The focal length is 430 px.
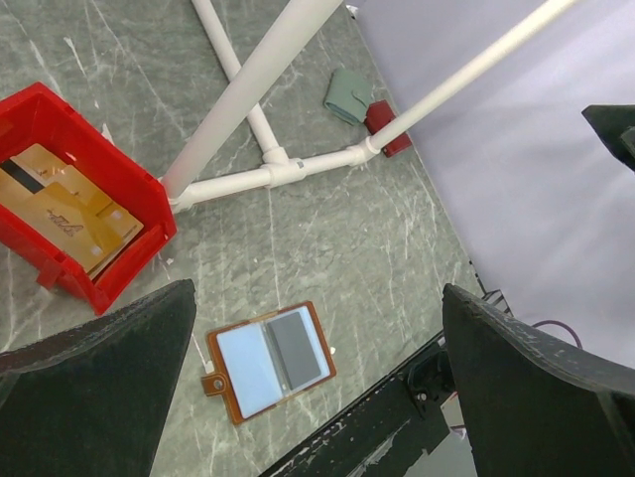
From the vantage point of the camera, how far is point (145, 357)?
113mm

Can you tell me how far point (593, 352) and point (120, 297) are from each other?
32.95 inches

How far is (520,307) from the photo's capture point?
2.938 feet

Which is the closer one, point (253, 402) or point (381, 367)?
point (253, 402)

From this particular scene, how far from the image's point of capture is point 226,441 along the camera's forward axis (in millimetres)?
456

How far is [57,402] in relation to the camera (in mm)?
78

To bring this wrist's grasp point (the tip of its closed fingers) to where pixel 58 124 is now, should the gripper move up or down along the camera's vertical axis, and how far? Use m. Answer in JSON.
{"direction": "up", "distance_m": 0.125}

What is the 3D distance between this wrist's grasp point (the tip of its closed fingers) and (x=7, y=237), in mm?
357

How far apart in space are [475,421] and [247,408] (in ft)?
1.323

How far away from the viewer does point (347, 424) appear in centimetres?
55.4

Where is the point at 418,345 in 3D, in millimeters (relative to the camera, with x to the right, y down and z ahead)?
(165, 174, 692)

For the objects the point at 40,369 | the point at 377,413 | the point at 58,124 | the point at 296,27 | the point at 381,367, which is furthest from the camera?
the point at 381,367

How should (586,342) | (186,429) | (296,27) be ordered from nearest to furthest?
(296,27)
(186,429)
(586,342)

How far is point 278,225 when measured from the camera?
1.978ft

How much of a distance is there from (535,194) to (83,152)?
753 mm

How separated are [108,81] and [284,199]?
26.3cm

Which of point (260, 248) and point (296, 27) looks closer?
point (296, 27)

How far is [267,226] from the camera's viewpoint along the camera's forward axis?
1.937 feet

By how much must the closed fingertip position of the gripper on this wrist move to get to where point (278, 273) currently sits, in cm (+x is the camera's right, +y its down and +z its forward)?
(-5.1, 2.9, 42.4)

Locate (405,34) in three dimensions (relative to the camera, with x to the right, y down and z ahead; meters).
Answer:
(0.191, -0.441, 0.919)

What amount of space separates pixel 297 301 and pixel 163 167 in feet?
0.783

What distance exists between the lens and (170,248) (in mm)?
495

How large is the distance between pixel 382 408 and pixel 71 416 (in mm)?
572

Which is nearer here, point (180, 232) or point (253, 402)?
point (253, 402)

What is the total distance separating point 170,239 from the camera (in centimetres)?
49.9

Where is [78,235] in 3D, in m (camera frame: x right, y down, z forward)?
(-0.231, -0.003, 0.422)

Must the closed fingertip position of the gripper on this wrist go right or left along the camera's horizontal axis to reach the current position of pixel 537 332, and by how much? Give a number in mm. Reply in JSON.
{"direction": "right", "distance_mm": 51}
